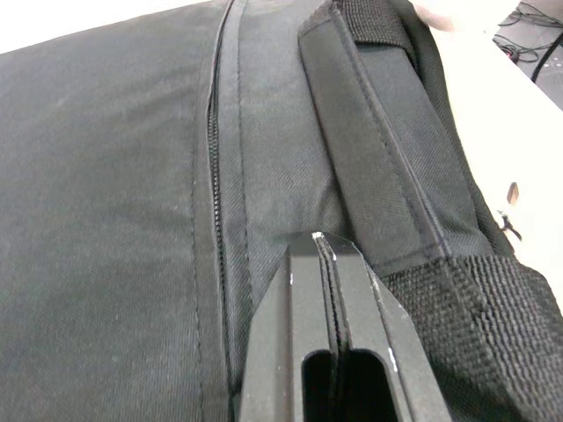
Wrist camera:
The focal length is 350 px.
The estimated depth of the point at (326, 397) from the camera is 6.4 centimeters.
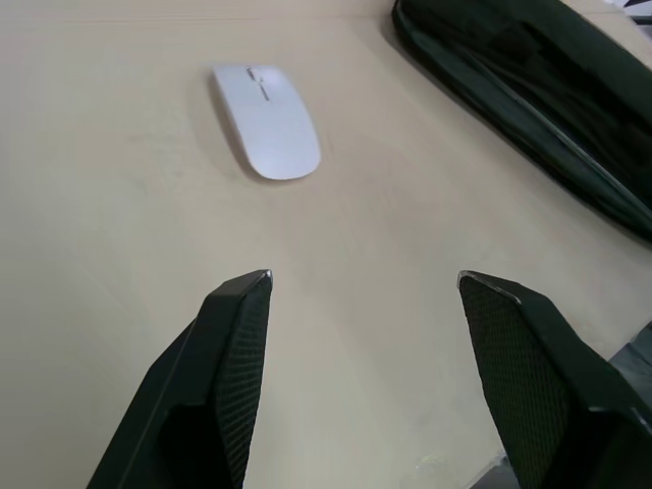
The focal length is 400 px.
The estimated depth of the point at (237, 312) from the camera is 7.2 centimeters.
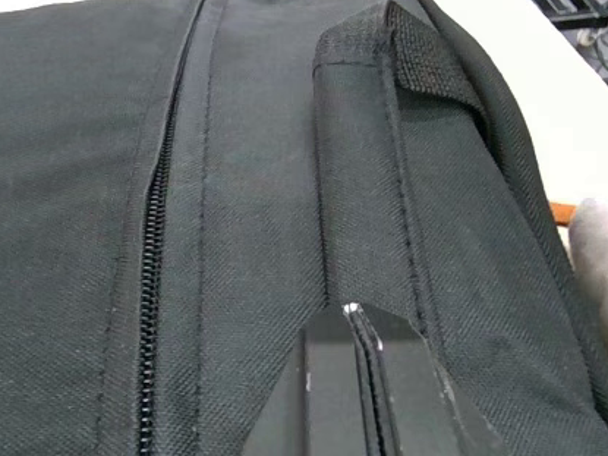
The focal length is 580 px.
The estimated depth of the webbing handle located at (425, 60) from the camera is 15.5 centimeters.
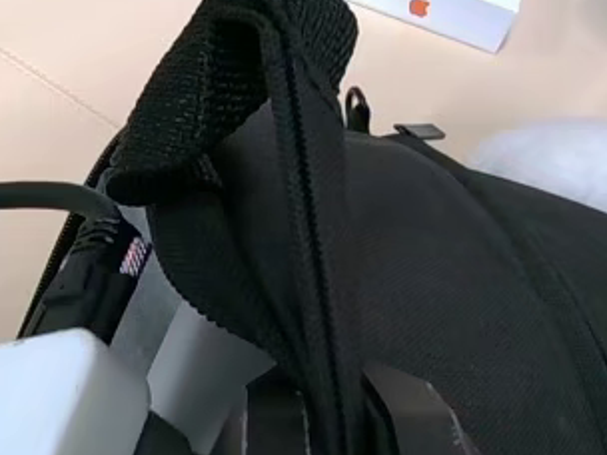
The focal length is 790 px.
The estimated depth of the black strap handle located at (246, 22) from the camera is 9.5 centimeters.
